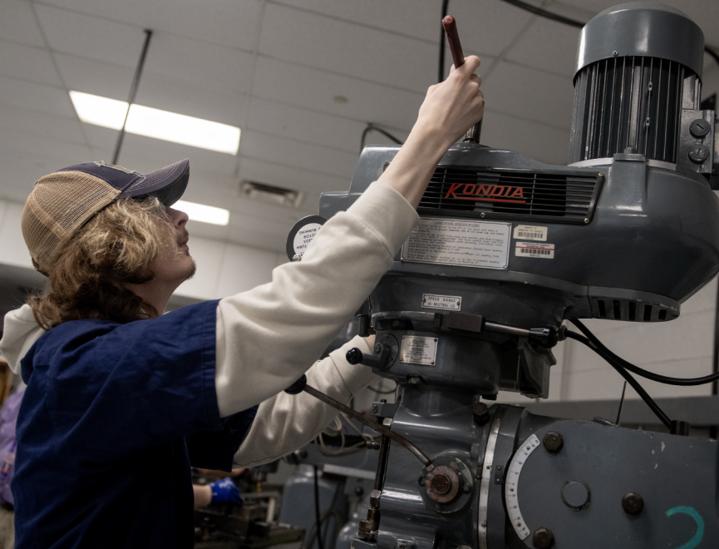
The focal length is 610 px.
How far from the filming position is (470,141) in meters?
0.87

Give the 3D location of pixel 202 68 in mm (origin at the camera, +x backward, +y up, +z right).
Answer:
(-3136, 1057, -806)

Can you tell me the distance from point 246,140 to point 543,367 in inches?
130

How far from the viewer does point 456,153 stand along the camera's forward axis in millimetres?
839

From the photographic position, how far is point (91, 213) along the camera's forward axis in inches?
36.7

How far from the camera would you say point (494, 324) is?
0.77 meters

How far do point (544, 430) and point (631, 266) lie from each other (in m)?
0.23

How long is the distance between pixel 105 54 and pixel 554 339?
10.1ft

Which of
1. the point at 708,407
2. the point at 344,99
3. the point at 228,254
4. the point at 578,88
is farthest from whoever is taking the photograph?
the point at 228,254

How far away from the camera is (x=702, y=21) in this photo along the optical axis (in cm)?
227

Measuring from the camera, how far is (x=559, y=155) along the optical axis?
3448mm

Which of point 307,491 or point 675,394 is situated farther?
point 307,491

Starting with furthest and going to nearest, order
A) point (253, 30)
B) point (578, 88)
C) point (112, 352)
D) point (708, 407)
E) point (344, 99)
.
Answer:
point (344, 99) → point (253, 30) → point (708, 407) → point (578, 88) → point (112, 352)

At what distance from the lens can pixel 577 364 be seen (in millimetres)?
3404

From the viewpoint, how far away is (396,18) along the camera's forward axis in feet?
8.22

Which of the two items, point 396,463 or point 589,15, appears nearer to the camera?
point 396,463

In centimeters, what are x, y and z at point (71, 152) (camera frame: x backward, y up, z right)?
(-449, 89, -210)

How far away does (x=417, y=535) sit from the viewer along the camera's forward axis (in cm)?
76

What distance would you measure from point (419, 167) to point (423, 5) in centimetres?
192

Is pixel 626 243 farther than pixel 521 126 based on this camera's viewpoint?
No

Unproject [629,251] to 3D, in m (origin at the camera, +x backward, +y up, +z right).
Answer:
(-0.74, 0.03, 0.33)

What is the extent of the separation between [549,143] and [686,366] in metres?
1.41

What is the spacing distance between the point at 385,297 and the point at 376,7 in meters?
1.96
